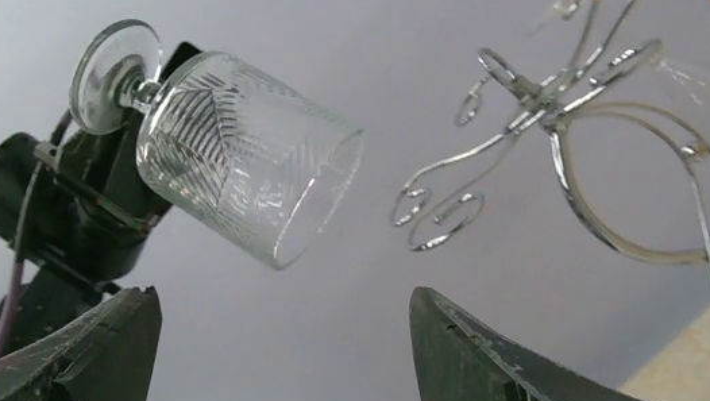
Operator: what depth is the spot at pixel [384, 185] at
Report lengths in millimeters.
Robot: 672
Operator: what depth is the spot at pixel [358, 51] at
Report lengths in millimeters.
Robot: 641
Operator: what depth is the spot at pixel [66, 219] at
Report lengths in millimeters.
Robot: 374
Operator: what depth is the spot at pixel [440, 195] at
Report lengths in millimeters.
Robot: 673
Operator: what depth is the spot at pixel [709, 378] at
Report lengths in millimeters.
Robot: 558
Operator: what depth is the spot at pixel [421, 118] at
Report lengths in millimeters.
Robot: 655
